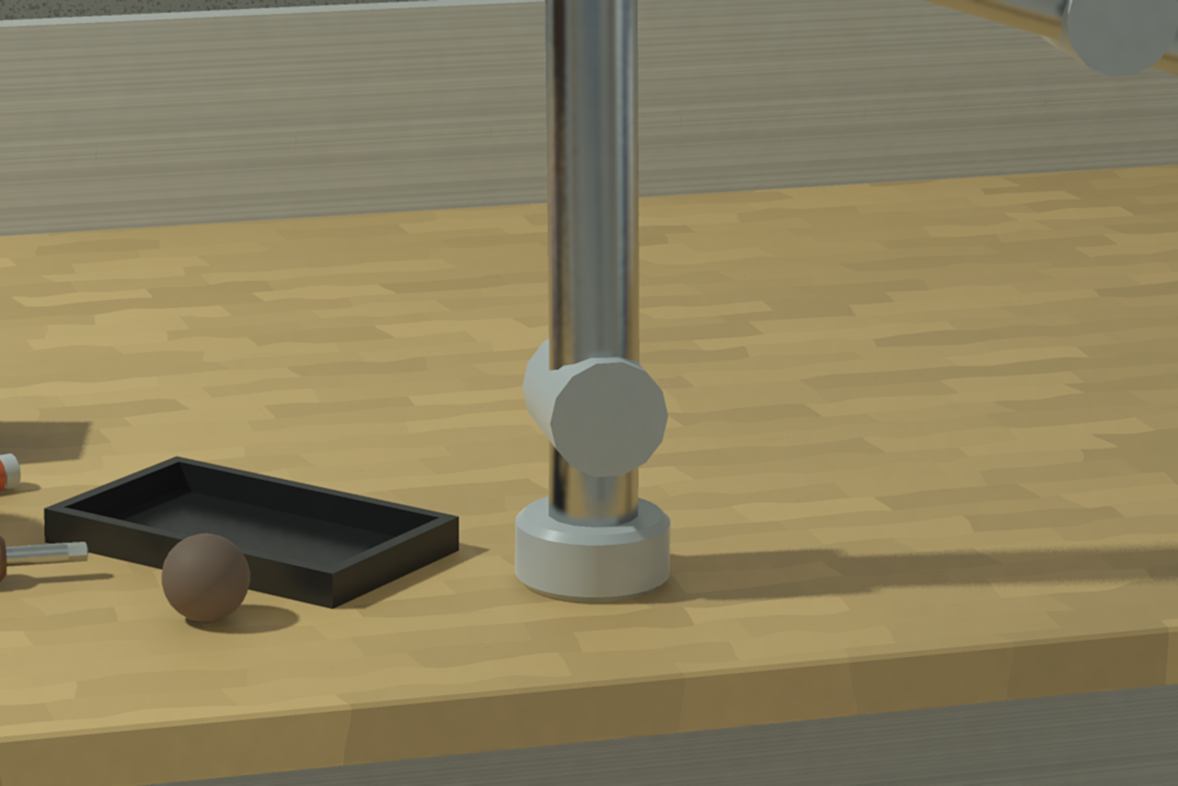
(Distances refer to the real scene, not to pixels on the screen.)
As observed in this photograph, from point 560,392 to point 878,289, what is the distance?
647mm

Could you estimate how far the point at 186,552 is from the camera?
2033 millimetres

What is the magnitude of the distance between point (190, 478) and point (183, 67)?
0.600 m

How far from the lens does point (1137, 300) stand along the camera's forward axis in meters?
2.647

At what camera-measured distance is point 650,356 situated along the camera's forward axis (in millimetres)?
2512

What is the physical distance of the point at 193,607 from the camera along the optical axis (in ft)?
6.670

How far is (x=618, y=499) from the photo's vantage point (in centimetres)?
208.7

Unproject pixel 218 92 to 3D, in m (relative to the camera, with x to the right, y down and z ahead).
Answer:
(-0.244, -0.198, 2.787)

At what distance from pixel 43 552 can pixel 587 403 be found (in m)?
0.284

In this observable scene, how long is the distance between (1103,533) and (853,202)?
0.721 metres

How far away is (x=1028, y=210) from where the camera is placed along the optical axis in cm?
287.0

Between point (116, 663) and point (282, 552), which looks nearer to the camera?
point (116, 663)

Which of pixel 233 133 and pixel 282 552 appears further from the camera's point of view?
pixel 233 133

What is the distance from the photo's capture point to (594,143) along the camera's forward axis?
203.2cm

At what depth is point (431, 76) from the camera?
282.7 cm

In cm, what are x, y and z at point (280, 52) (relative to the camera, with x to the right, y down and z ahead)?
(-20.4, -22.5, 279.2)

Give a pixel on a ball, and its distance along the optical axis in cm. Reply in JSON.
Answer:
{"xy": [205, 577], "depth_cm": 202.7}

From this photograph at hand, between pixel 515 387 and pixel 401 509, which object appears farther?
pixel 515 387
